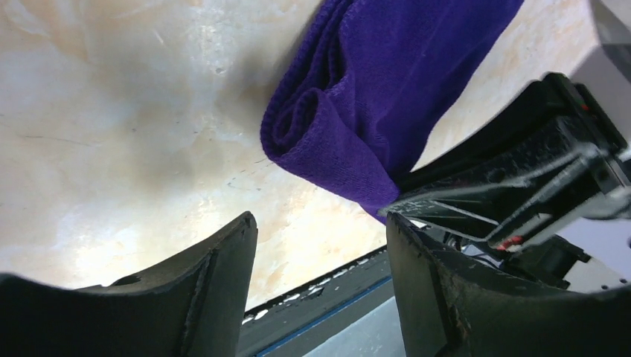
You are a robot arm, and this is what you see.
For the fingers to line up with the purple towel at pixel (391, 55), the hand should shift 3.9cm right.
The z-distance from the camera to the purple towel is 18.0cm.
